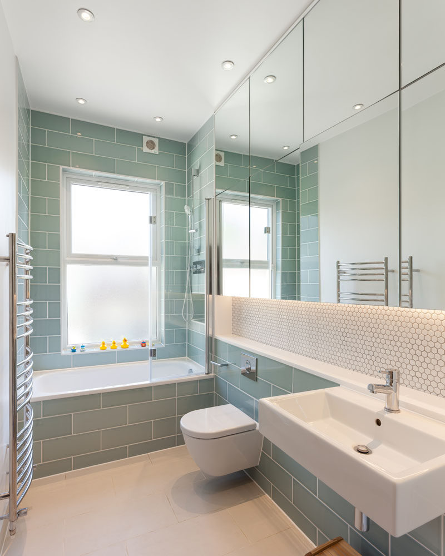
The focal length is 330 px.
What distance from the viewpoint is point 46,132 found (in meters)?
3.09

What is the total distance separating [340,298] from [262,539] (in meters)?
1.43

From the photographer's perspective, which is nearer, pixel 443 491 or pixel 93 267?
pixel 443 491

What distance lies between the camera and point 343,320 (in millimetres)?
1897

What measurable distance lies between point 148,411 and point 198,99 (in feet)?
8.94

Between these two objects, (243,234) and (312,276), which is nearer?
(312,276)

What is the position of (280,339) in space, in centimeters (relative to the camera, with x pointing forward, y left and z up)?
(245, -43, -46)

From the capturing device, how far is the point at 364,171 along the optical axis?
4.99ft

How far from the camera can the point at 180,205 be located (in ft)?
10.3

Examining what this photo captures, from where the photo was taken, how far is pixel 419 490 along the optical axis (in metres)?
0.92

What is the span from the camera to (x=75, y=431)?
2.52 m

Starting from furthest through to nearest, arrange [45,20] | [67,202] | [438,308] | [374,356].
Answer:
[67,202], [45,20], [374,356], [438,308]

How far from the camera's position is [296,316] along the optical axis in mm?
2279

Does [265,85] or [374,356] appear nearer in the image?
[374,356]

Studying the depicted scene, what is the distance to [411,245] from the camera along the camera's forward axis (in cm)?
131

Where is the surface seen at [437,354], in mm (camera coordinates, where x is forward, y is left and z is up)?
(1397, -919, -327)

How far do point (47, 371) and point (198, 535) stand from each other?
6.70 ft

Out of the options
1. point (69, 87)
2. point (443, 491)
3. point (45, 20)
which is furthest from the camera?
point (69, 87)

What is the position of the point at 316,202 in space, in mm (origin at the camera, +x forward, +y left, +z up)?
(1812, -519, 418)

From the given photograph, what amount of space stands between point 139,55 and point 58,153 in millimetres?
1361

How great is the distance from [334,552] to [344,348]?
3.08 feet

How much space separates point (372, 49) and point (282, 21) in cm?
81

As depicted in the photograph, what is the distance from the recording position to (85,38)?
213 cm
